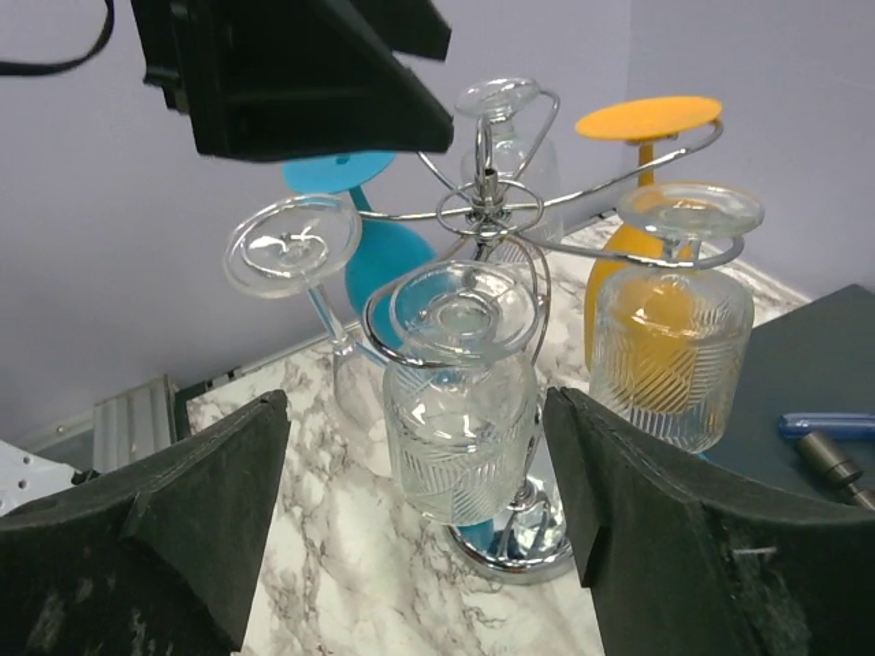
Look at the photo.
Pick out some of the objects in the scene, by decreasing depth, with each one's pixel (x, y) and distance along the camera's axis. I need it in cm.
black flat board: [819, 356]; 51.7 cm
blue pen: [841, 427]; 44.1 cm
clear ribbed glass: [499, 100]; 34.5 cm
metal glass holder rack: [491, 211]; 27.9 cm
clear wine glass: [289, 246]; 26.0 cm
clear ribbed glass: [669, 349]; 22.9 cm
clear ribbed glass: [458, 439]; 21.3 cm
clear wine glass: [461, 431]; 21.2 cm

